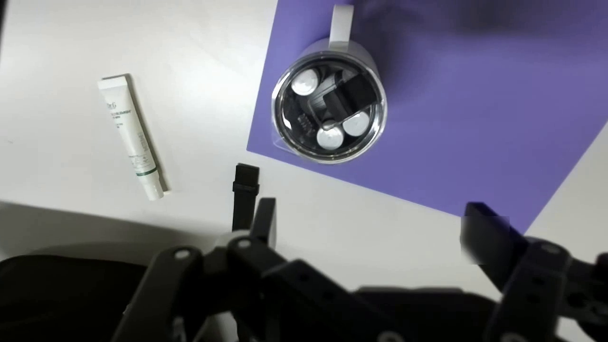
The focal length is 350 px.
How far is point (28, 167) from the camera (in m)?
0.444
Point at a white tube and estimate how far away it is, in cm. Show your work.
Pixel: (131, 138)
Endpoints: (110, 78), (152, 200)
Size in the image = sqrt((152 - 110)**2 + (200 - 78)**2) = 129 px
Actual size ~ 14.3 cm
Depth = focal length * actual size / size in the image = 350 * 14.3 / 129 = 38.8 cm
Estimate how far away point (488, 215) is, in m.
0.143
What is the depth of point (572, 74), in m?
0.314
